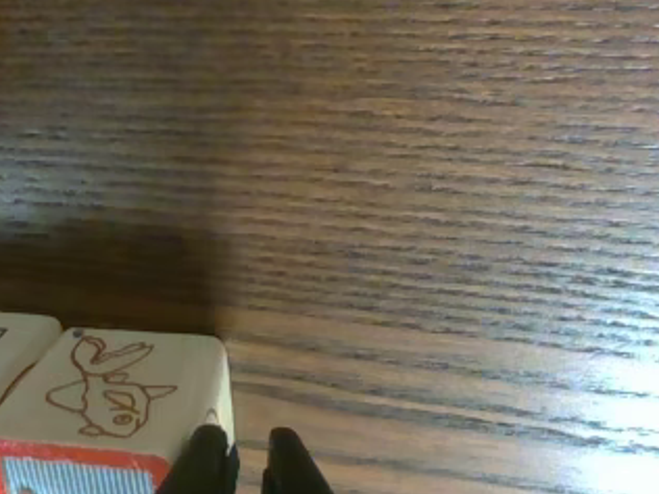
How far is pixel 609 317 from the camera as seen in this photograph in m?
0.106

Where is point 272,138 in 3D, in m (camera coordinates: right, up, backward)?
(-0.009, 0.016, -0.100)

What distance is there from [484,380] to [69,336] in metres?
0.069

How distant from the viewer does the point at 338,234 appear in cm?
10.5

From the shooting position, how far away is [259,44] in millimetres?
95

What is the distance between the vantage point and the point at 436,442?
0.388 feet

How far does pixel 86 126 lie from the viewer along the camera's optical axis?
0.102m

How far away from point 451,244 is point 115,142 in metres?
0.054

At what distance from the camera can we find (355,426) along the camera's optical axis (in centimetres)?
11.9

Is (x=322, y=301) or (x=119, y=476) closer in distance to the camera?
(x=119, y=476)

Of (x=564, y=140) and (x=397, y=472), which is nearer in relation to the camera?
(x=564, y=140)

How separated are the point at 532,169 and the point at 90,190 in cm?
6.8

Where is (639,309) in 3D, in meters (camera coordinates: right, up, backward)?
(0.045, -0.009, -0.105)

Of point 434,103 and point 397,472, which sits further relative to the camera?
point 397,472

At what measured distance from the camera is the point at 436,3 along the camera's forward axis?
0.091m

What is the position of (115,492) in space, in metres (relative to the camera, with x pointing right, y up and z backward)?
(-0.029, -0.033, -0.090)

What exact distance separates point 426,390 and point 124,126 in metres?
0.065

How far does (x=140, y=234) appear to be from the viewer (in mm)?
109

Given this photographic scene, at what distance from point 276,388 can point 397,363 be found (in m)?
0.021

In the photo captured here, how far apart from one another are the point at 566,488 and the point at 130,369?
0.074m

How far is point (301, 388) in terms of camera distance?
117mm
